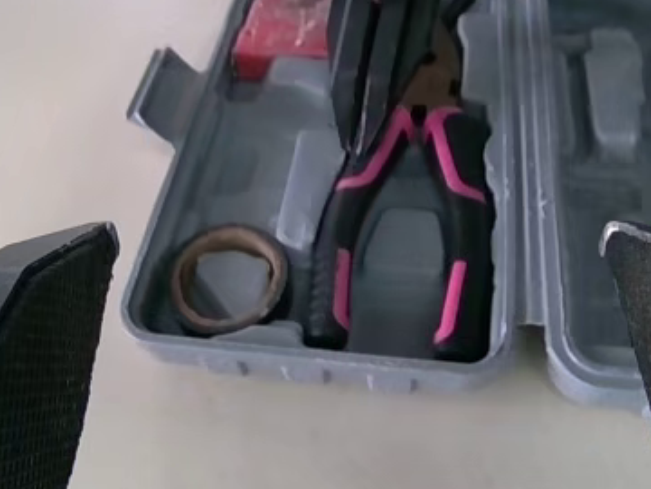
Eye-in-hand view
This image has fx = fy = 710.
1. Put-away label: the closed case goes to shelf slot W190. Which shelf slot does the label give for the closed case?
Slot W190.
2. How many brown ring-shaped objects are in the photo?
There is one brown ring-shaped object.
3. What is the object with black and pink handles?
It is a pair of pliers.
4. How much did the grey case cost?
Can't tell from the photo.
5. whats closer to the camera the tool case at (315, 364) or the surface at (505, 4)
tool case at (315, 364)
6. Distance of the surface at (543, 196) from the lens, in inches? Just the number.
9.2
